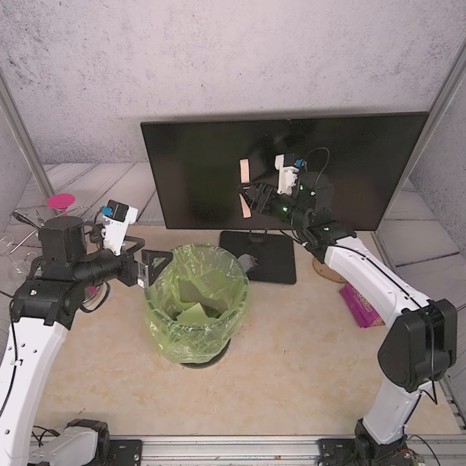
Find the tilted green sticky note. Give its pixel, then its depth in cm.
(195, 314), 90.9 cm
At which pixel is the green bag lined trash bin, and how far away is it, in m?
(194, 303), 0.917 m
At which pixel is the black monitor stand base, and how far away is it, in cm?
(273, 254), 112.2 cm
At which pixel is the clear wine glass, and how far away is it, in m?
(1, 244), 0.803 m
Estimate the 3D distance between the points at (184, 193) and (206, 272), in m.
0.454
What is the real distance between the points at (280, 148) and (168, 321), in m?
0.482
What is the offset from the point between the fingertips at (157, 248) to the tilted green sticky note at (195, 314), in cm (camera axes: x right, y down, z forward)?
7.3, 18.3, 23.5
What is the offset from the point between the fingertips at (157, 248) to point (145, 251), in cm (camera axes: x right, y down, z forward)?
-0.8, 0.4, -9.6
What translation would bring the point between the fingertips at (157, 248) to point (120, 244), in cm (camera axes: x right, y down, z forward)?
-5.3, -0.7, -9.2
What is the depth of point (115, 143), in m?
1.027
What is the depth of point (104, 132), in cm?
100.0
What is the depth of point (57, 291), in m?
0.470
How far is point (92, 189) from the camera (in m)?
1.155
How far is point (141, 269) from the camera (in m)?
0.585
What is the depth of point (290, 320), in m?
0.978
